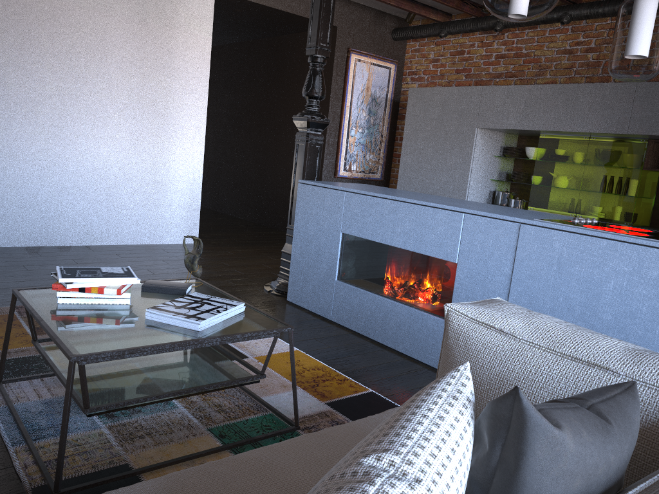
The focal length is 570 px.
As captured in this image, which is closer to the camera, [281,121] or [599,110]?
[599,110]

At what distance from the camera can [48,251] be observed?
15.3ft

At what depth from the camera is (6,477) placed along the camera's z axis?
1.67 meters

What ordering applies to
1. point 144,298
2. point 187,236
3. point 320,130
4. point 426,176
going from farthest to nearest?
1. point 426,176
2. point 320,130
3. point 187,236
4. point 144,298

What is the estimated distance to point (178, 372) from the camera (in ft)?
6.79

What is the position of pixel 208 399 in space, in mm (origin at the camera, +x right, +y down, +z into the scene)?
(-489, 599, 2302)

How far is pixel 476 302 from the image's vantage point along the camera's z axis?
170 cm

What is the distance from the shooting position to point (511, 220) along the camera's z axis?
2560 millimetres

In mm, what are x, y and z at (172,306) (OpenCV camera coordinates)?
(-558, 199, 2030)

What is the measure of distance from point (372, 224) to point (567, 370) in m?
1.98

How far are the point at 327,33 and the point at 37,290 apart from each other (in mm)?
2647

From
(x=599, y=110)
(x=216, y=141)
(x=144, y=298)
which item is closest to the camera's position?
(x=144, y=298)

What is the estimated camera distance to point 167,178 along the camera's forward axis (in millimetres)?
5423

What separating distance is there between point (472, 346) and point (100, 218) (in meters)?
4.37

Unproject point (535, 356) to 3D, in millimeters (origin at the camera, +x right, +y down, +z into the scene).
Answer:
(503, 259, 1391)

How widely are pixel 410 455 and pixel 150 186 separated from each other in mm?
5085

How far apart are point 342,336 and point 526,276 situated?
120 centimetres

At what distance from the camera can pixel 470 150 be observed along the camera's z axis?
5.48 meters

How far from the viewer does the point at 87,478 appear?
1.69 m

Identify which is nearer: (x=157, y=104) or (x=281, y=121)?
(x=157, y=104)

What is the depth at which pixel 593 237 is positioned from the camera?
228cm

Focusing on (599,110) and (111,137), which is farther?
(111,137)

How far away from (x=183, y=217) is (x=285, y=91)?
7.93 ft
